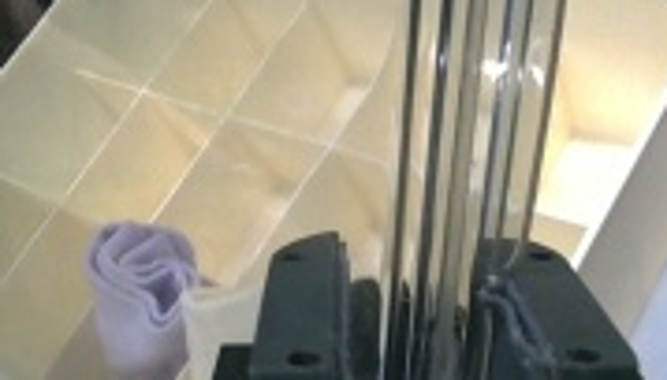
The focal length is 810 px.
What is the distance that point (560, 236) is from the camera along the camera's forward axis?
0.794 ft

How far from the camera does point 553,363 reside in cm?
7.5

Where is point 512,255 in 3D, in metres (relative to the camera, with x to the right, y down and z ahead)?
(0.021, 0.008, 0.093)

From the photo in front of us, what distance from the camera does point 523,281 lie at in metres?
0.090

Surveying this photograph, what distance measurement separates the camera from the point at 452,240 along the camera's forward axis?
88 millimetres

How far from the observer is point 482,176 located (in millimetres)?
86

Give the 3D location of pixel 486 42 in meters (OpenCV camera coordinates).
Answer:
(0.015, -0.014, 0.081)

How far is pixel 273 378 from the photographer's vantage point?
73 mm

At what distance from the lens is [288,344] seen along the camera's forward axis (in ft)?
0.255

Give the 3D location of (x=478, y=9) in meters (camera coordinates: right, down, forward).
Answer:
(0.014, -0.017, 0.079)

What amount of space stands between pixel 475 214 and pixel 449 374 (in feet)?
0.064

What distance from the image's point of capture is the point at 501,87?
0.083 m

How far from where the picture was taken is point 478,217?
88 millimetres
